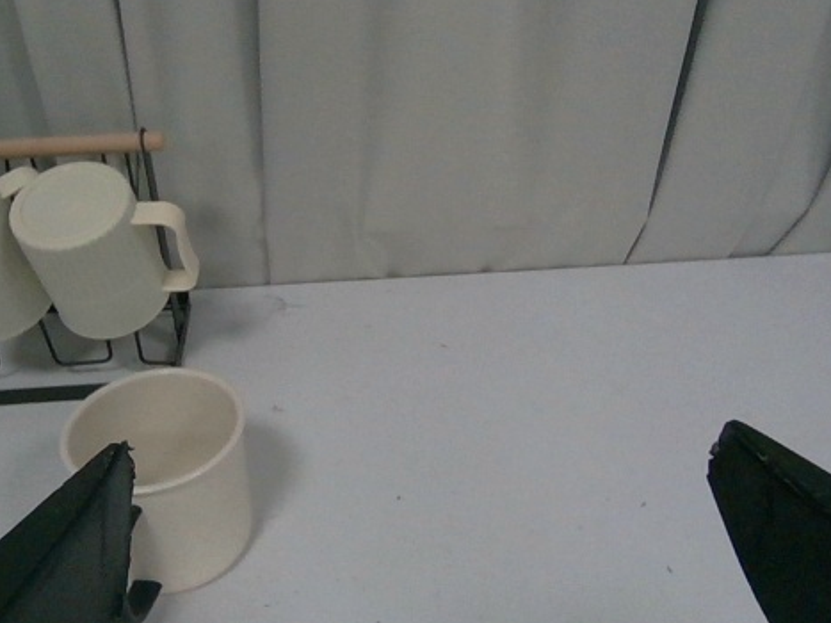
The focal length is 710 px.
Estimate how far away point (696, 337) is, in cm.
57.6
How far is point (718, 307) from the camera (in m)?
0.61
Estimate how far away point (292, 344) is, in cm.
57.7
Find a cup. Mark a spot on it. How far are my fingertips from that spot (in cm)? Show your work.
Where the fingertips would meet: at (390, 447), depth ≈ 10.0 cm
Cup: at (178, 417), depth ≈ 42.4 cm
Ahead = object depth - fingertip depth = 42.4 - 10.0 = 32.4 cm
Right of the fingertips ≈ -10.2 cm
Down from the fingertips ≈ 5.5 cm
Straight-line distance = √(ahead² + right² + down²) = √(32.4² + (-10.2)² + 5.5²) = 34.4 cm
